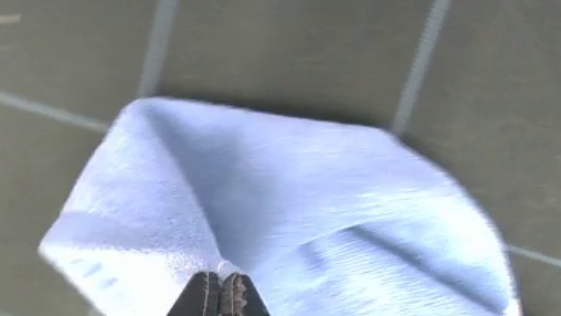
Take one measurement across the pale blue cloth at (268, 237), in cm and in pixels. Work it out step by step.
Real size: about 18.5 cm
Edge pixels: (72, 191), (517, 297)
Size in pixels = sqrt((517 - 72)^2 + (297 - 191)^2) = 457 px
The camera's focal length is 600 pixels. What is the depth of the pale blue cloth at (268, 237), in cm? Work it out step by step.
Depth = focal length * real size / size in pixels = 600 * 18.5 / 457 = 24.3 cm
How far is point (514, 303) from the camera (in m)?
0.246
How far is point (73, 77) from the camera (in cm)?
26.6
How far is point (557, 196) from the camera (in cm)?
24.8
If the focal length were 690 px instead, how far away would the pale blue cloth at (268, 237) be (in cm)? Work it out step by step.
Depth = focal length * real size / size in pixels = 690 * 18.5 / 457 = 27.9 cm
